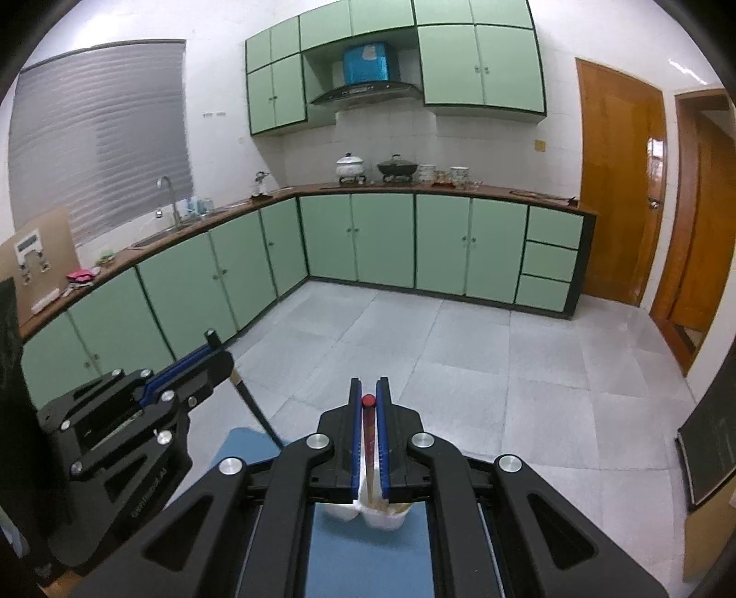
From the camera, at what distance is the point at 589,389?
3.635 feet

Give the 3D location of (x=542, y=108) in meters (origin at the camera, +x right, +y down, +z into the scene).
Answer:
(1.038, -1.223, 1.105)

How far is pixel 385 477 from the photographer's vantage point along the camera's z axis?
0.07 metres

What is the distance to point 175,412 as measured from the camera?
0.10 metres

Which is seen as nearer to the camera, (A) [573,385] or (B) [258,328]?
(A) [573,385]

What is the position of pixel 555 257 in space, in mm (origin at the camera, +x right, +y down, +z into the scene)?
(1183, -353, 1483)

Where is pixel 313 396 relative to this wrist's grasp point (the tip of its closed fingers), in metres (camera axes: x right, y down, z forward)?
(-0.267, 0.359, 1.167)

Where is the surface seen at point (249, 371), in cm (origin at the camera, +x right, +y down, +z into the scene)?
(-66.3, 32.2, 145.5)

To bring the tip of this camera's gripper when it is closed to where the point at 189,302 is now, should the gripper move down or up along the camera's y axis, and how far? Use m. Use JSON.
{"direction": "up", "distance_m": 0.098}

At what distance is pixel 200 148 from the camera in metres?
1.60

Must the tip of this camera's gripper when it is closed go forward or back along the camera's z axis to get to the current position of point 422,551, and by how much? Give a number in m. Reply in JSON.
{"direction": "forward", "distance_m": 0.192}

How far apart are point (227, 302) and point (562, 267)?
2.13 metres

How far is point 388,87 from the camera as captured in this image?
141.0cm

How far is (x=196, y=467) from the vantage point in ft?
3.00

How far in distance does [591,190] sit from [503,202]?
0.96 m

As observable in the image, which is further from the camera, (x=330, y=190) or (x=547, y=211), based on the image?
(x=330, y=190)

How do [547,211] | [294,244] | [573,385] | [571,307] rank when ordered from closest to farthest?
1. [573,385]
2. [547,211]
3. [571,307]
4. [294,244]

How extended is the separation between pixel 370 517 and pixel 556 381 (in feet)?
4.30

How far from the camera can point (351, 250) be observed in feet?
6.89

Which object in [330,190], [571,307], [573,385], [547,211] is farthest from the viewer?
[330,190]

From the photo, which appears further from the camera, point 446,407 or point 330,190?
point 330,190

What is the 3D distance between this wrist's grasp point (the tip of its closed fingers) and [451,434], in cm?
109.3

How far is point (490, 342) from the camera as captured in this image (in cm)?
154.2

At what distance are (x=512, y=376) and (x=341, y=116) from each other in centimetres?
240.3

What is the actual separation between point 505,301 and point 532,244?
17.66 inches

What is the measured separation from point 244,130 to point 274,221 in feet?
3.39

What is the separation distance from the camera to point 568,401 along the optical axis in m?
1.08
